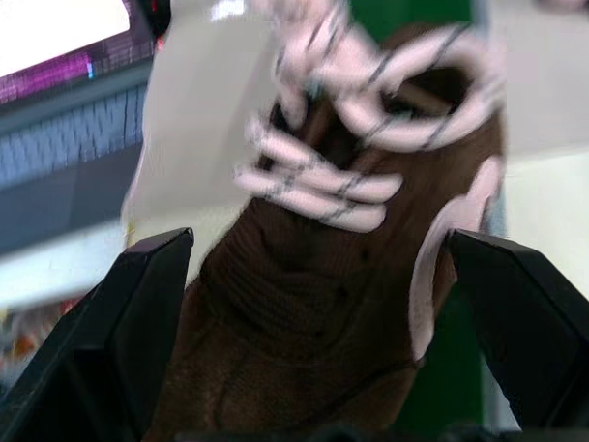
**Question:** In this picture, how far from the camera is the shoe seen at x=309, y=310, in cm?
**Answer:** approximately 9.9 cm

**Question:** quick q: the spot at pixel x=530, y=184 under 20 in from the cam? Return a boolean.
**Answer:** true

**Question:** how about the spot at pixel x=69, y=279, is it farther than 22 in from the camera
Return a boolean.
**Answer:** false

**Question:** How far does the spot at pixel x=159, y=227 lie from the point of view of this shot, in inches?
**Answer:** approximately 10.4 in

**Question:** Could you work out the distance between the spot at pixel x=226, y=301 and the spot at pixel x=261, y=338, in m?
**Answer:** approximately 0.014 m

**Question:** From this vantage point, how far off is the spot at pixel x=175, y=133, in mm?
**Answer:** approximately 311 mm

